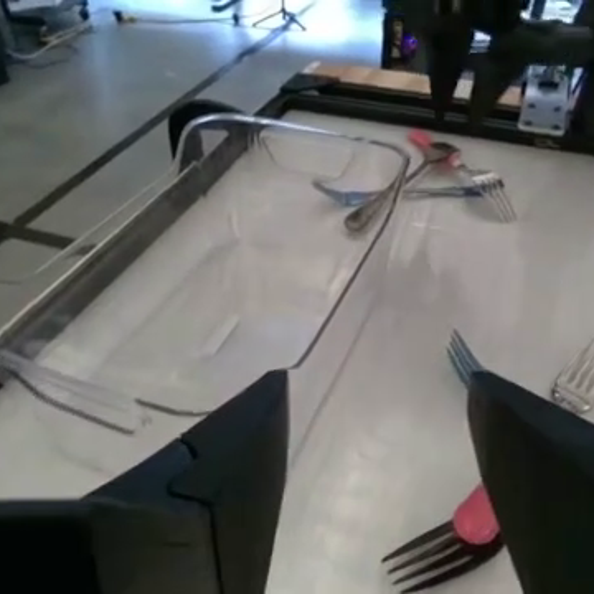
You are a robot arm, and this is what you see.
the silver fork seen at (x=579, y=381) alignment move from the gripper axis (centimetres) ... right: 16.4, down: 12.4
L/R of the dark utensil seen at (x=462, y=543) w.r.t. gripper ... right
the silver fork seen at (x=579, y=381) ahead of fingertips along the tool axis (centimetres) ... 23.5
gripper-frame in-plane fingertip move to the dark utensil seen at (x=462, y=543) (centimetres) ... right: 5.9, down: 15.7
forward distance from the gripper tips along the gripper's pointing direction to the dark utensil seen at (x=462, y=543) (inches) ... 4.7
